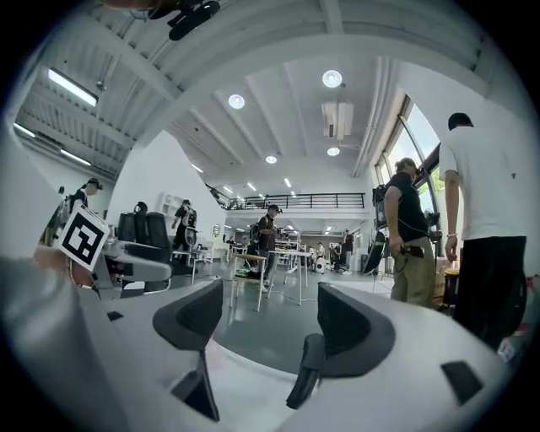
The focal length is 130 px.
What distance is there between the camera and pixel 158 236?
1.050 metres

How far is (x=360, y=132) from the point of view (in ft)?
12.640

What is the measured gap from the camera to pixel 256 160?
24.084 ft

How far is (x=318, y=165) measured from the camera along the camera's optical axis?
20.428 ft

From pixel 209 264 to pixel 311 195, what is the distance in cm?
540.7

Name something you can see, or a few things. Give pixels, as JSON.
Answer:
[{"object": "black faucet", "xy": [304, 382]}]

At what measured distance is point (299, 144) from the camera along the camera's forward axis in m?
5.821

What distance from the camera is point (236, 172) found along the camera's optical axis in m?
7.622

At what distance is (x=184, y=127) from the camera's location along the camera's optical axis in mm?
4640

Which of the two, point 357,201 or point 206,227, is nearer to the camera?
point 206,227

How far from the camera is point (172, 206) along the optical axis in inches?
119.80

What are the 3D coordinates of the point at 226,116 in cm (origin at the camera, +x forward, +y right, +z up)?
(443.5, -184.6, 443.2)

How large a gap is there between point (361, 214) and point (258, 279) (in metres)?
5.766

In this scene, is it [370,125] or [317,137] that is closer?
[370,125]

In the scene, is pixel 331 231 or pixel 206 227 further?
pixel 331 231

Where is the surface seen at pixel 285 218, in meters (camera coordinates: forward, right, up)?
(6.482, 0.836, 0.024)

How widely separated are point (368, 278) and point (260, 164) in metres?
7.524

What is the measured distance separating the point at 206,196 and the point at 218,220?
1.157m
